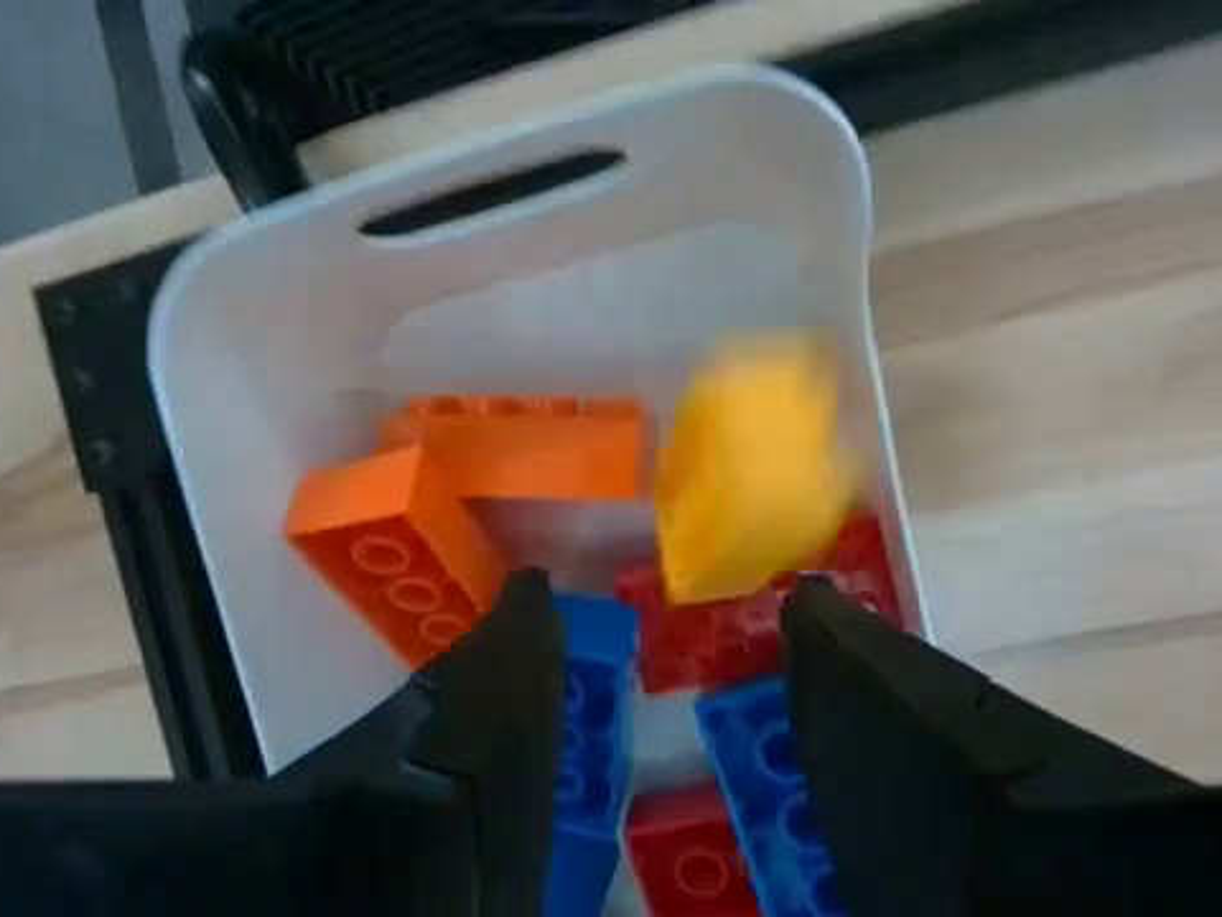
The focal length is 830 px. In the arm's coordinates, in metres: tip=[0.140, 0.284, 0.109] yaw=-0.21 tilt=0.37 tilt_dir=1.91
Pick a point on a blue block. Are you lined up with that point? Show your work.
Blue block: pixel (742, 714)
Spot straight below the gripper: (712, 544)
Gap right in the image ≈ 0.006 m
Gap up in the image ≈ -0.038 m
Image right, in the arm's axes = (cos(yaw), sin(yaw)) = (cos(-0.21), sin(-0.21)) = (0.978, -0.208)
Image up, in the arm's axes = (-sin(yaw), cos(yaw)) = (0.208, 0.978)
Move = gap right · image right + gap up · image up = 0.006 · (0.978, -0.208) + (-0.038) · (0.208, 0.978) = (-0.002, -0.038) m
Target = tip + move = (0.140, 0.284) + (-0.002, -0.038) = (0.138, 0.246) m
Distance to move = √((-0.002)² + (-0.038)²) = 0.038 m
Lined up (within 0.02 m)? 0.038 ≥ 0.02, so no
